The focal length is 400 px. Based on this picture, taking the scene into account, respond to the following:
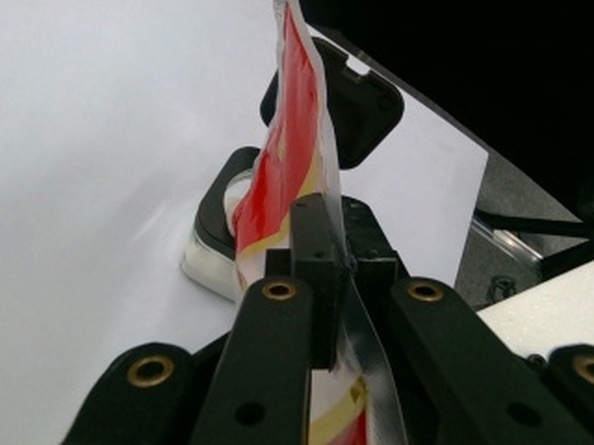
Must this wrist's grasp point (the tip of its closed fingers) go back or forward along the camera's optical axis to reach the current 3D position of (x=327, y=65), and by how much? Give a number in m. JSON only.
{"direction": "forward", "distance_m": 0.103}

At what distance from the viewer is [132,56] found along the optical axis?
1.176 feet

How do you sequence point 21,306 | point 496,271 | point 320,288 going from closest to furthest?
point 320,288 → point 21,306 → point 496,271

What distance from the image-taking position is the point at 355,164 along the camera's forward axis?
26.2cm

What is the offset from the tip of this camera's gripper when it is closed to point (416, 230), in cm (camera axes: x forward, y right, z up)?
(28.7, 11.0, -0.6)

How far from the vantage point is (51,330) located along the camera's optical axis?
9.67 inches

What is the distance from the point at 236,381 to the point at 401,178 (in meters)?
0.391

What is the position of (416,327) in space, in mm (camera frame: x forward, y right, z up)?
(64, 19, -17)

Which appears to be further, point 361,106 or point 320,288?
point 361,106

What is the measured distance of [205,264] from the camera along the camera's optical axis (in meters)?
0.263

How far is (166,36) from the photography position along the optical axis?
0.383 m

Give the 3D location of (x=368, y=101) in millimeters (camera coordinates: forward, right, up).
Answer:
(220, 39, 66)

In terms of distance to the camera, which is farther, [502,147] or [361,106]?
[502,147]

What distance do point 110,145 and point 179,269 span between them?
115 mm

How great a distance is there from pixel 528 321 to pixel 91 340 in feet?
0.804

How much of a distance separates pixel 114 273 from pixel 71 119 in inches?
5.21

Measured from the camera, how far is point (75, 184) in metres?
0.291

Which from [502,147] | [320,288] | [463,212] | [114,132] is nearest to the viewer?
[320,288]

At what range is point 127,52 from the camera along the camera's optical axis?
35.8 cm

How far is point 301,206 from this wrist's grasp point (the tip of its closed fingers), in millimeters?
9

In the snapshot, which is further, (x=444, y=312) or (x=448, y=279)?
(x=448, y=279)

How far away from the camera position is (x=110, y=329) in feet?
0.851

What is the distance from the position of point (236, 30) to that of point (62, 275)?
0.989 feet

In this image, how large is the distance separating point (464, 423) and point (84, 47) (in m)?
0.400

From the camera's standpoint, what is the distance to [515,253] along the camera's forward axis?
4.730 feet

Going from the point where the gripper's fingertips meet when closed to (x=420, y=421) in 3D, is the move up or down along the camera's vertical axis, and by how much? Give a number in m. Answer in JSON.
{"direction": "down", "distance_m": 0.032}

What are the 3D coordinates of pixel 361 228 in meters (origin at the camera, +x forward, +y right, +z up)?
(0.099, 0.016, -0.002)
